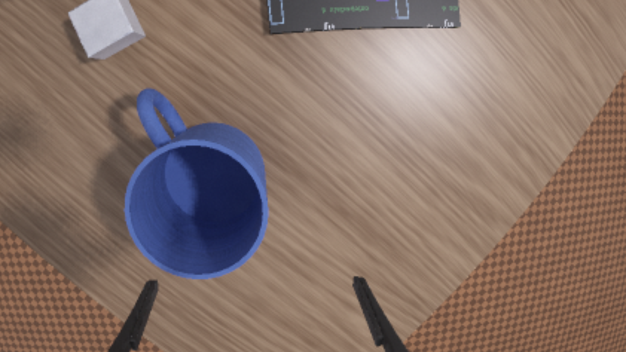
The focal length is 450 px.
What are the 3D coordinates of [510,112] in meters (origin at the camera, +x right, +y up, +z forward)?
(0.171, 0.055, 0.356)

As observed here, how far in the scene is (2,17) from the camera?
0.29 m

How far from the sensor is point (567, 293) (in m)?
1.38

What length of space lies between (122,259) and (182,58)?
171 millimetres

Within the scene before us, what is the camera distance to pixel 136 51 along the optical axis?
31.0cm

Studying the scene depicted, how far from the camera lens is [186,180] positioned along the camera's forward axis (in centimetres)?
33.1

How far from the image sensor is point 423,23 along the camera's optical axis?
321mm

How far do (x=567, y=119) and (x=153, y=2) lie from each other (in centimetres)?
36.6

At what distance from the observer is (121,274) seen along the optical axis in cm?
34.4

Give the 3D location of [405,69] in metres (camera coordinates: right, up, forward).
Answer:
(0.073, 0.083, 0.338)

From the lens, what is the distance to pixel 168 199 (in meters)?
0.32

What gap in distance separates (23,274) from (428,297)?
1.25 m

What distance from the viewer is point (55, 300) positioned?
45.80 inches
